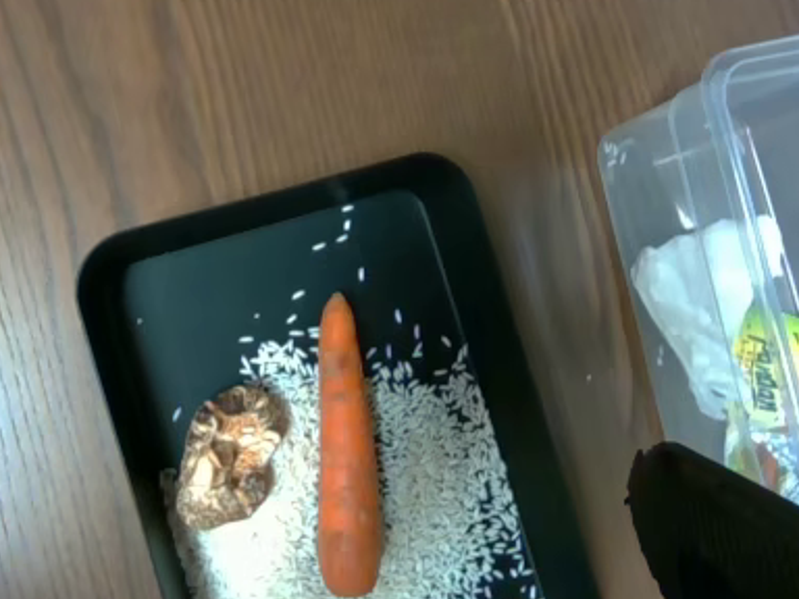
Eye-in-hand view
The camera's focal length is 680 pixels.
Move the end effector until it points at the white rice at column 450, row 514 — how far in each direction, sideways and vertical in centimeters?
right: 6.9, then down: 19.9
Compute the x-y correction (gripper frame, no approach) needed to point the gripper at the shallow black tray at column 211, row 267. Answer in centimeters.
left: 4.9, then down: 8.1
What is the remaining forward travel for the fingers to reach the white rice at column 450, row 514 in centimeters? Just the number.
17.4
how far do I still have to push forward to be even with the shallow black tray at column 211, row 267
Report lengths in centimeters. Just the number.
21.8
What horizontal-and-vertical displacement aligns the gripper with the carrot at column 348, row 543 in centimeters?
right: 1.6, then down: 17.9
